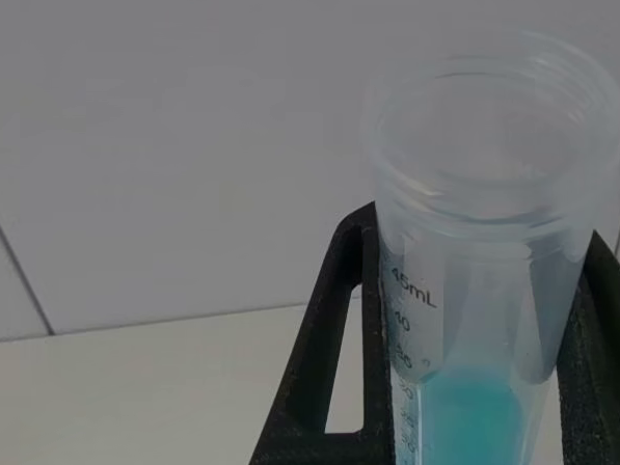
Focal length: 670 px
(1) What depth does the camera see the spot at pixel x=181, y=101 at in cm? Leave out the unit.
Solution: 37.4
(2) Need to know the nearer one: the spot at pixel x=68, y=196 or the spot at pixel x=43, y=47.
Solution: spot at pixel x=43, y=47
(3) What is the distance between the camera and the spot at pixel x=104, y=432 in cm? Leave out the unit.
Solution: 41.6
